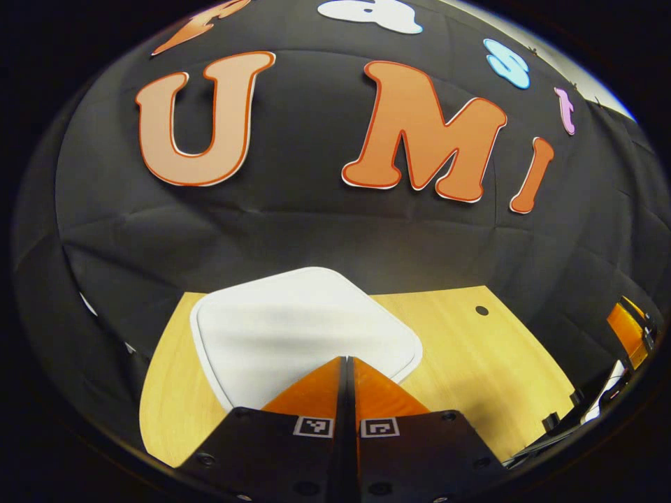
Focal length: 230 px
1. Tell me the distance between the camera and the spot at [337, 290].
0.309 m.
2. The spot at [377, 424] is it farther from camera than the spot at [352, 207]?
No.
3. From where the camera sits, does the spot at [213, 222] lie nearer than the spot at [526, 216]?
Yes.
